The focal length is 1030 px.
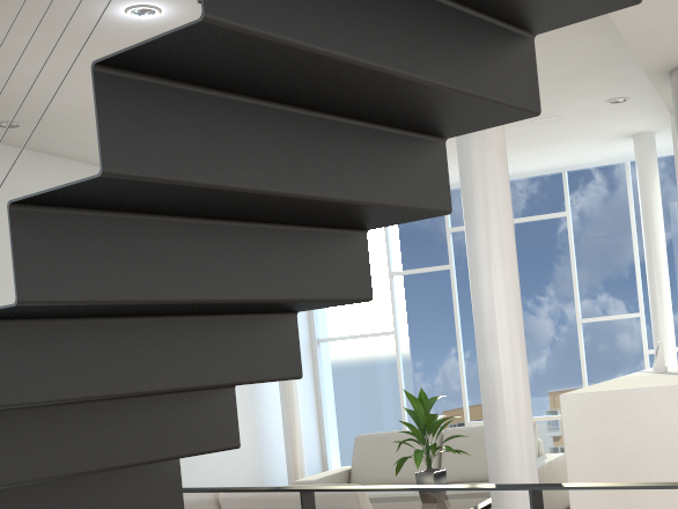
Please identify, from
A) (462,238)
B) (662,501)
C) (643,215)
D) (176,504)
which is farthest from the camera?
(462,238)

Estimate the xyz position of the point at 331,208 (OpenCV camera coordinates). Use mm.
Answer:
(-14, -90, 2066)

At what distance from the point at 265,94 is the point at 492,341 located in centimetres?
139

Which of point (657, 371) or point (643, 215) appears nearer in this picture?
point (657, 371)

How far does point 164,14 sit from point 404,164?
7.09ft

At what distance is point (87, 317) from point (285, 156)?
1.80 feet

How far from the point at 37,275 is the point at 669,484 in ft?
4.16

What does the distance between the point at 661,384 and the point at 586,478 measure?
1.43 ft

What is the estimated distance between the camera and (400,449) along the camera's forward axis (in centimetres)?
663

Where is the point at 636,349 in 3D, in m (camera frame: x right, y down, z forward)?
(2.31, 0.73, 7.78)

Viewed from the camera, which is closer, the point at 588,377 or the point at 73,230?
the point at 73,230

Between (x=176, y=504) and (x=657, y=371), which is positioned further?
(x=657, y=371)

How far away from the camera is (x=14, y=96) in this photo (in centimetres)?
497

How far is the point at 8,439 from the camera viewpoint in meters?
2.21

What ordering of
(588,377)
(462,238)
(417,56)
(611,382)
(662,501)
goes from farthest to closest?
(462,238)
(588,377)
(611,382)
(662,501)
(417,56)

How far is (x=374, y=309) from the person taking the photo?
8716 mm

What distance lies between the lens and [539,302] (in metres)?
8.12

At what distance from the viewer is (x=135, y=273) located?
1.91 m

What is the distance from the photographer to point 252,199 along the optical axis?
1.89 metres

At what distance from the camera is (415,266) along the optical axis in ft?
28.2

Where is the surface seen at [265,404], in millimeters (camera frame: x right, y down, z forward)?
(-572, 1169, 8020)

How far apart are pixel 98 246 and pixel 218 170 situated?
271 mm

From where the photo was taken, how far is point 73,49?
14.3ft
